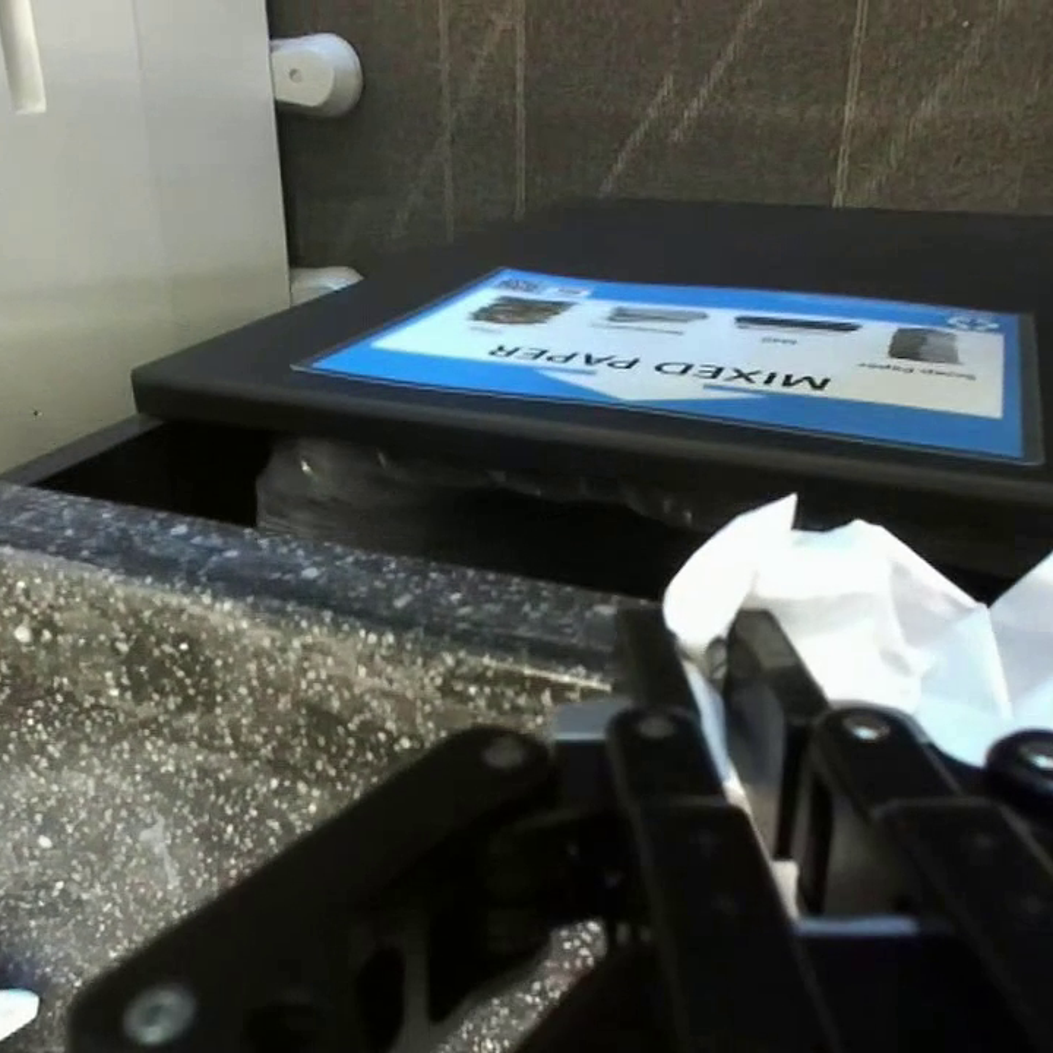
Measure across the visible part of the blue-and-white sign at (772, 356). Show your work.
Actual size ~ 28.1 cm
Edges: (417, 313), (1031, 389)
Size in the image = sqrt((1031 - 417)**2 + (389 - 313)**2) = 619 px
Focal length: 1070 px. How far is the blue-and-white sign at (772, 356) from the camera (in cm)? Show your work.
Depth = focal length * actual size / size in the image = 1070 * 28.1 / 619 = 48.6 cm
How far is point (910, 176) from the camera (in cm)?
92.7
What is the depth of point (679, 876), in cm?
9.3
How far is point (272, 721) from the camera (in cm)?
25.7
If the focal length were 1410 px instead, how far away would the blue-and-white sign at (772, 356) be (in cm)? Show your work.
Depth = focal length * actual size / size in the image = 1410 * 28.1 / 619 = 64.0 cm
